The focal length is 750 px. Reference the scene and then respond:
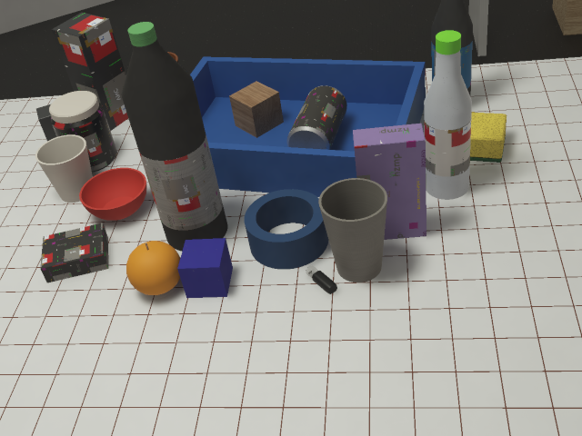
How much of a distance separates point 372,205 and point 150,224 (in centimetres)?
34.0

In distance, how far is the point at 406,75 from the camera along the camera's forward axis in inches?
46.61

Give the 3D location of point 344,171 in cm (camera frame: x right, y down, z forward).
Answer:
(7.3, -6.4, 102.6)

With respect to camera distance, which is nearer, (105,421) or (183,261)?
(105,421)

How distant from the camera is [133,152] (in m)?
1.222

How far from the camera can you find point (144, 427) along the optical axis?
0.805 meters

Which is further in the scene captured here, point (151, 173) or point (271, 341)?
point (151, 173)

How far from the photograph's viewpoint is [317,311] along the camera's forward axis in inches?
35.55

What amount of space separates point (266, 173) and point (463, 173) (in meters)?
0.273

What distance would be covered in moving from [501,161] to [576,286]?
25.6 centimetres

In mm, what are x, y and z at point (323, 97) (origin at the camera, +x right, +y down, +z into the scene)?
(49, -185, 1144)

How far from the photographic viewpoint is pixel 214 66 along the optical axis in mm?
1276

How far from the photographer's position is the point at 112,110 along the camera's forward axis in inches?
49.97

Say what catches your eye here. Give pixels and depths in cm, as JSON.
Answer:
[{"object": "cube", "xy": [205, 268], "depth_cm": 90.9}, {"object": "bowl", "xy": [114, 193], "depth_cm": 112.4}, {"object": "jar", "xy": [85, 124], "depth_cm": 113.4}]

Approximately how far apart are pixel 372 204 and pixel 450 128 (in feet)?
0.482

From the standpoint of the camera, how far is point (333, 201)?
0.915m

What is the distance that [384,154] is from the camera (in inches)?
35.23

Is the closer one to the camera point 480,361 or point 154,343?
point 480,361
